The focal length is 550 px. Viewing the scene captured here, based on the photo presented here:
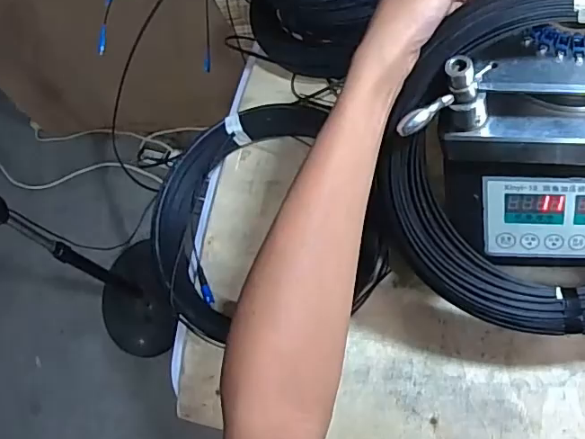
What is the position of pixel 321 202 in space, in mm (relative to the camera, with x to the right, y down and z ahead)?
(19, -11, 351)

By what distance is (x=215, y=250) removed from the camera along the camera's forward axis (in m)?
0.724

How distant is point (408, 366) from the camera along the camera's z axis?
0.586 meters

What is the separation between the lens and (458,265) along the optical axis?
0.446 m

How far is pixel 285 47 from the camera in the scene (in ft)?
2.582

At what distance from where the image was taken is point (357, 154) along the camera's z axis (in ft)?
1.201

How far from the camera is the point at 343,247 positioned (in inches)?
14.25

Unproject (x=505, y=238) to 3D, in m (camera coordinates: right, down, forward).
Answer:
(0.189, 0.019, 0.467)

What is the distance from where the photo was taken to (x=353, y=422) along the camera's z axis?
58.6cm

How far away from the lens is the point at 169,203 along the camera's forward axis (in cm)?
72.0

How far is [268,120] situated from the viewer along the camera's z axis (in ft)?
2.521

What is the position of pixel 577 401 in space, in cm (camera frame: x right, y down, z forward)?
(27.9, 20.2, 50.3)
